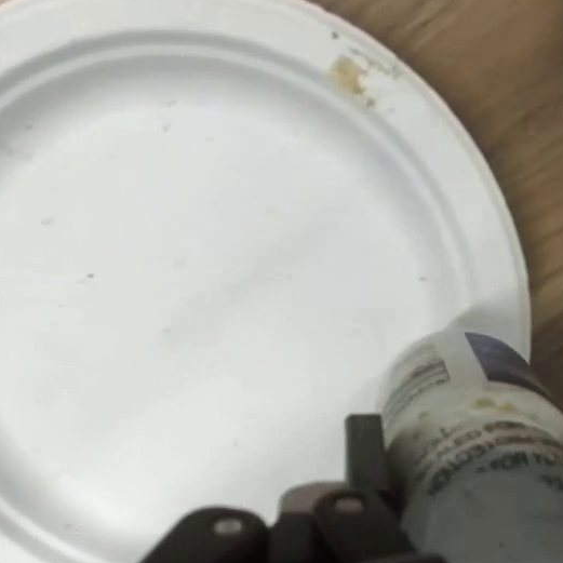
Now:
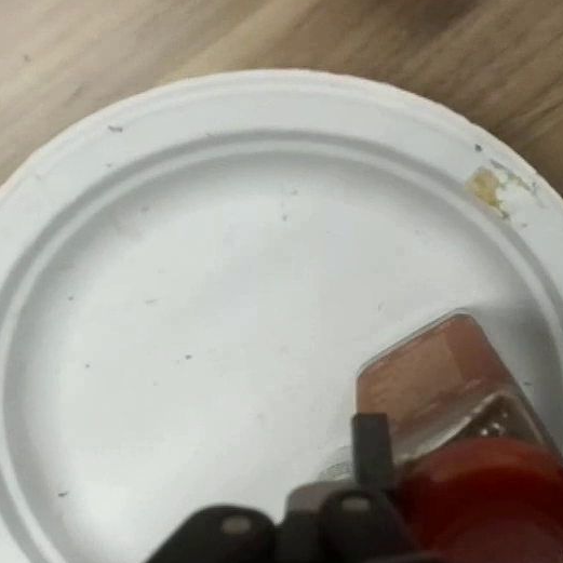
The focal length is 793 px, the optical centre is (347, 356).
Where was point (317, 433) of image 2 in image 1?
[226, 347]
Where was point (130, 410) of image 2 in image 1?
[42, 336]
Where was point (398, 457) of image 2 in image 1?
moved
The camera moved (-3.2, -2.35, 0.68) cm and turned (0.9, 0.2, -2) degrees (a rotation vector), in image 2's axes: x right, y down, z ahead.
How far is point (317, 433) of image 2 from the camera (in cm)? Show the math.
Match in image 1: (226, 347)
Lens distortion: small
Without the rotation = (226, 347) rotated by (-0.9, -0.2, 2) degrees = (223, 355)
Shift in x = 223 - 317 = -94 px
Pixels from centre = 223 - 347 = -124 px
Depth = (focal length * move right - pixels from centre * move ahead) / shift = (793 * (-3.2) - (-124) * 0.68) / (-94) = (-2537.6 - (-84.32)) / (-94) = -2453.28 / (-94) = 26.1 cm
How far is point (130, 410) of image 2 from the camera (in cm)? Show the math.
Match in image 1: (42, 336)
Lens distortion: small
Without the rotation = (42, 336) rotated by (-0.9, -0.2, 2) degrees = (40, 338)
Shift in x = 40 - 130 = -90 px
Pixels from centre = 40 - 347 = -307 px
Depth = (focal length * move right - pixels from centre * move ahead) / shift = (793 * (-3.2) - (-307) * 0.68) / (-90) = (-2537.6 - (-208.76)) / (-90) = -2328.84 / (-90) = 25.9 cm
